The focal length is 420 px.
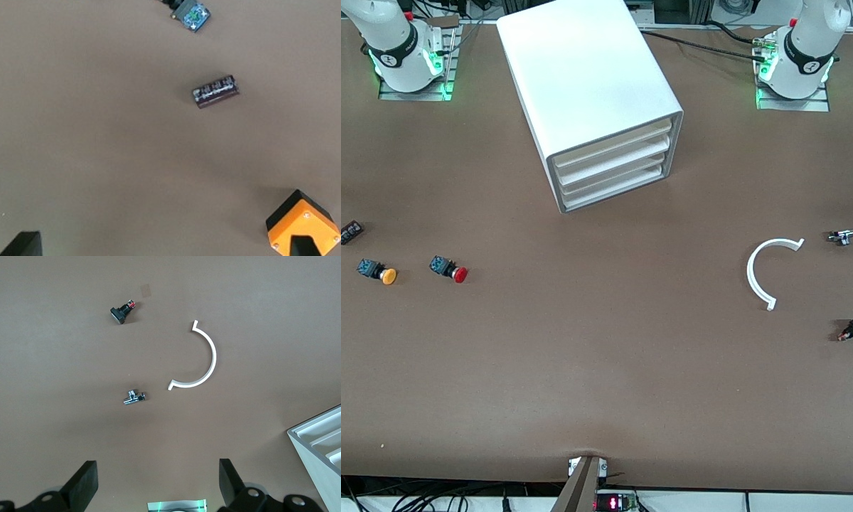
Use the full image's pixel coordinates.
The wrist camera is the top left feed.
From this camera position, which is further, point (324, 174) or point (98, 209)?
point (98, 209)

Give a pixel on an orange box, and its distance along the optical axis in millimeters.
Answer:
(304, 224), 597 millimeters

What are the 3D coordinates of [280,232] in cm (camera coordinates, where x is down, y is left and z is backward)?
(15.0, -15.9, -61.2)

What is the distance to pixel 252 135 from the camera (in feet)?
2.06

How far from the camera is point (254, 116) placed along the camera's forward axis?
2.025ft

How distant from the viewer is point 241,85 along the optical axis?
603 millimetres

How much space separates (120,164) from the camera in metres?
0.66

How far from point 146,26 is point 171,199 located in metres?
0.27

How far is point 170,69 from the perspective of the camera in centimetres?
60.5

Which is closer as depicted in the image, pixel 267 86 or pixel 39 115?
pixel 267 86

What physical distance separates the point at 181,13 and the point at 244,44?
0.332ft

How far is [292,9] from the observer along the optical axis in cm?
56.1

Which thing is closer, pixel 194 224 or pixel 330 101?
pixel 330 101

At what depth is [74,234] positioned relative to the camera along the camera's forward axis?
71.3 centimetres

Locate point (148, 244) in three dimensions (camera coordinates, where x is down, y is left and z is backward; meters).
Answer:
(0.188, 0.034, -0.706)

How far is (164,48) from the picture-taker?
59.6 cm

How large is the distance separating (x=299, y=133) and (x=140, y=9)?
294 mm

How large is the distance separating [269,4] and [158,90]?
0.20 meters
